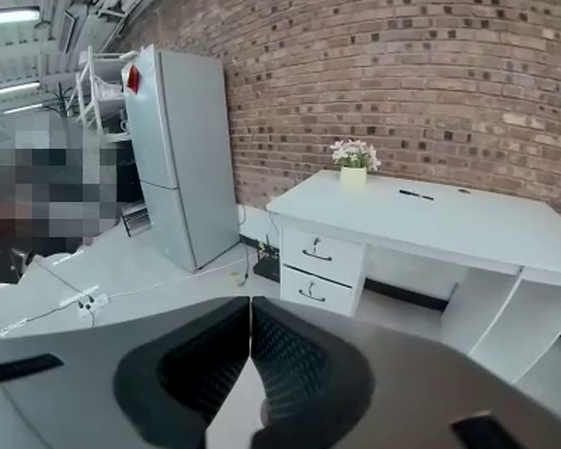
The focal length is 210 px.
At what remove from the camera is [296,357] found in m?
0.07

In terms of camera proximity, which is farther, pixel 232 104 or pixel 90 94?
pixel 90 94

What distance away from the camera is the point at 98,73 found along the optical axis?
154.8 centimetres

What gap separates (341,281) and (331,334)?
31.48 inches

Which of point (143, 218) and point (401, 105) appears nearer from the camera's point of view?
point (401, 105)

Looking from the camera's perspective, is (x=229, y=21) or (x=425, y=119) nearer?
(x=425, y=119)

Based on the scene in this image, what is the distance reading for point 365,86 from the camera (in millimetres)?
942

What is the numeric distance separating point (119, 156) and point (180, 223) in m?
1.29

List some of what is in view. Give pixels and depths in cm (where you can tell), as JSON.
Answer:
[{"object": "red brick wall", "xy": [439, 21]}, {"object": "tall pale grey cabinet", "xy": [178, 153], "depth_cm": 116.5}]

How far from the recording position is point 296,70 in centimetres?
107.6

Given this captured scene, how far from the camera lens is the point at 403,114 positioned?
915mm

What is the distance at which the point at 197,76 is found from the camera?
43.02 inches

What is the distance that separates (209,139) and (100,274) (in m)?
1.49

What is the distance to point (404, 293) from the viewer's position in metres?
1.26

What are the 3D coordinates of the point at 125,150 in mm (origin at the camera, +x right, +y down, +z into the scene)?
(-1642, -751, 1805)

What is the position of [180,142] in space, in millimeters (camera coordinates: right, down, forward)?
(-616, -500, 1149)

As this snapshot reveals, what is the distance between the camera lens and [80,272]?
1414 mm

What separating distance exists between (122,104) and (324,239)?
2.87 meters
